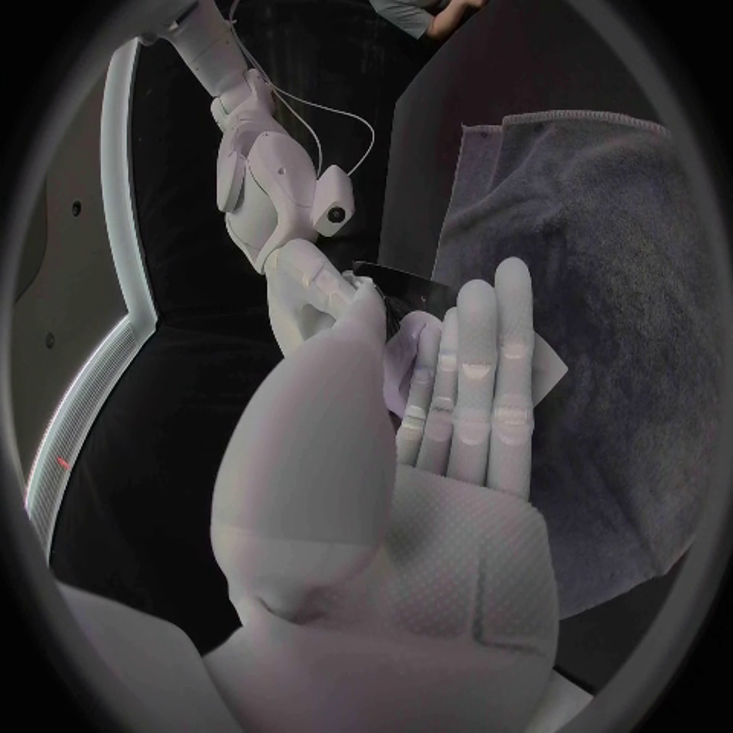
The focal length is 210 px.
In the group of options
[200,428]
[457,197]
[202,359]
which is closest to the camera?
[457,197]

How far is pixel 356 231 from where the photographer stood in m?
1.127

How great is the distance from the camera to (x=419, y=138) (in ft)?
0.940

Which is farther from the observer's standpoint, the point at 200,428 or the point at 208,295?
the point at 208,295

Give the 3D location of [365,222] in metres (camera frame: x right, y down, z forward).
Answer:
(-0.027, -0.687, 1.101)

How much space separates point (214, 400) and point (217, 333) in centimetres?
54.1

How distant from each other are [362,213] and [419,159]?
0.883m

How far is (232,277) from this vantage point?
118.9 centimetres

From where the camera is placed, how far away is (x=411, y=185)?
0.344 m

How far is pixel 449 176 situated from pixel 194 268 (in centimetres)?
160.7

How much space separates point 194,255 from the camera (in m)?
1.014

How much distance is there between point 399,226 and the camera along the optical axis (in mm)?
430

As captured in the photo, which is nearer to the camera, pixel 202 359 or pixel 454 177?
pixel 454 177

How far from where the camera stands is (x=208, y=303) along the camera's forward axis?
124.1 centimetres

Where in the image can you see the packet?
(400, 284)

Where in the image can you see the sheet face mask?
(410, 355)

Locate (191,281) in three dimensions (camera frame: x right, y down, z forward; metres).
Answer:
(-1.281, -0.496, 1.107)

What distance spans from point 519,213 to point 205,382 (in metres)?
1.320

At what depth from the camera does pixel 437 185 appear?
0.248 meters
